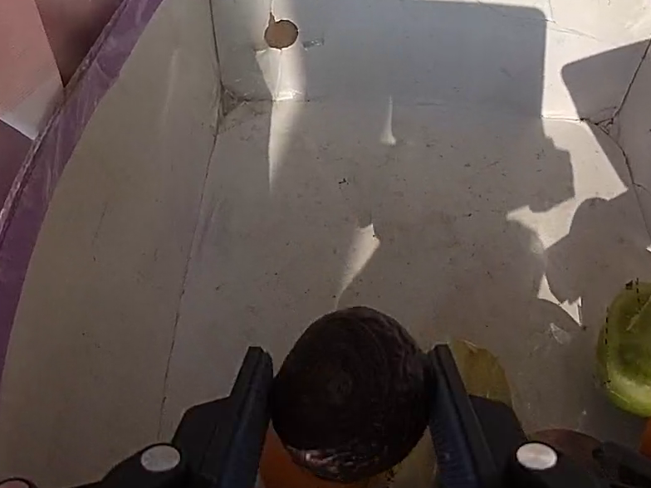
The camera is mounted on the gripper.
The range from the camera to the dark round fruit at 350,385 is 10.4 centimeters.
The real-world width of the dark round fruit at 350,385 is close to 3.4 centimeters.
